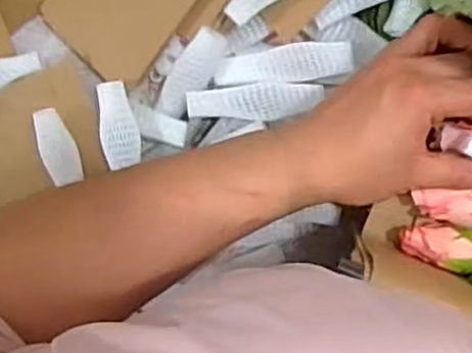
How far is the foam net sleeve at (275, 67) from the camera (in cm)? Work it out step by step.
Edges: (219, 66), (353, 59)
True size: about 9.2 cm
Apparent size = sqrt((353 - 219)^2 + (66 - 59)^2) = 134 px
Focal length: about 680 px
Distance from the camera = focal length * true size / apparent size = 680 * 9.2 / 134 = 46.7 cm
